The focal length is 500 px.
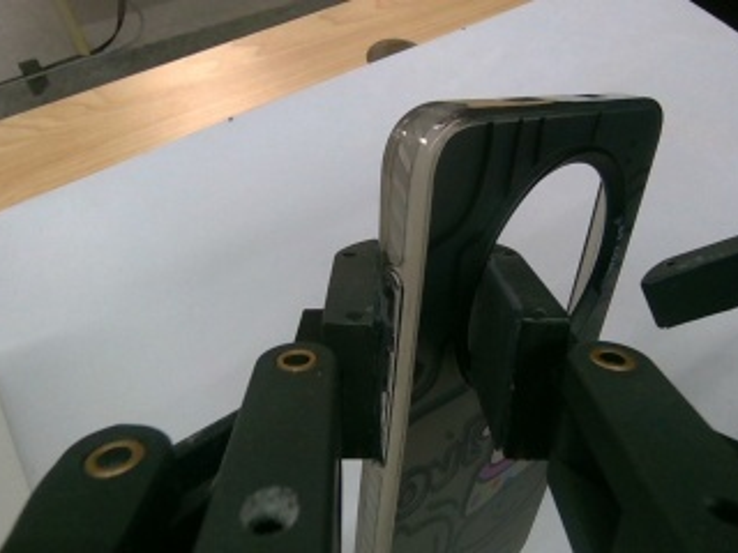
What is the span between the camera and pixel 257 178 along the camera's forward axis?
1.009 ft

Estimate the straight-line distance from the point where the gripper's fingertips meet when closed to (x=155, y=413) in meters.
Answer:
0.17

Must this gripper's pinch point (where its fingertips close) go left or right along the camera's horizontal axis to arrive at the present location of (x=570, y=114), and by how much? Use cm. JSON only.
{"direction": "right", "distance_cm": 2.4}

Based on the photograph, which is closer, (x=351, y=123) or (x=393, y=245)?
(x=393, y=245)

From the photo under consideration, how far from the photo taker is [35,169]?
328 mm

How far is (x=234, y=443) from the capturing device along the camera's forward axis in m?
0.06

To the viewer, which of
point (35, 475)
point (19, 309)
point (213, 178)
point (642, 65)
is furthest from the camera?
point (642, 65)

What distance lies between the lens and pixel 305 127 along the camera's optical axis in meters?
0.33

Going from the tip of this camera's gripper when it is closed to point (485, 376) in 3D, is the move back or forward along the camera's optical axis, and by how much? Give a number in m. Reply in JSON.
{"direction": "back", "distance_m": 0.026}

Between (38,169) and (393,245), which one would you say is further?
(38,169)

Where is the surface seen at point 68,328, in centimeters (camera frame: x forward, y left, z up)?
(25.4, 15.4, -2.7)

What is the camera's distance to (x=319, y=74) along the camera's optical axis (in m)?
0.39

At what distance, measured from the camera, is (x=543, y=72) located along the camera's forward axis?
1.212 ft

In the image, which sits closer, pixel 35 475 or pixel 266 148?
pixel 35 475

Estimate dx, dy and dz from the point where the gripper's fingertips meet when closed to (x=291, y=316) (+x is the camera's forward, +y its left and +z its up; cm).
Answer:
(15.0, 5.1, -1.5)

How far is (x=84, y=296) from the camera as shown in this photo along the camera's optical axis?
26.3 centimetres

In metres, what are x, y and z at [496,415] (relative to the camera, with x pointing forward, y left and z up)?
(0.082, -0.021, -0.023)

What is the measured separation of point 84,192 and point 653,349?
335 millimetres

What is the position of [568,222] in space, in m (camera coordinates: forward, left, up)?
(0.302, -0.121, 0.033)

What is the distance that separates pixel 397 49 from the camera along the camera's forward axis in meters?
0.41

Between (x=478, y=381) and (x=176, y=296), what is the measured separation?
21.5 centimetres

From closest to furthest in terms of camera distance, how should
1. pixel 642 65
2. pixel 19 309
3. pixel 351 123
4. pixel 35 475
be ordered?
pixel 35 475
pixel 19 309
pixel 351 123
pixel 642 65

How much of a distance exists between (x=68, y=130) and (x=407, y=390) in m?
0.36

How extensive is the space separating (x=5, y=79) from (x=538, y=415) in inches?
64.93

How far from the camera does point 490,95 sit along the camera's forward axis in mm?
355

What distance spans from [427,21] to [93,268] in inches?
13.14

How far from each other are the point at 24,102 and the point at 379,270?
1523 mm
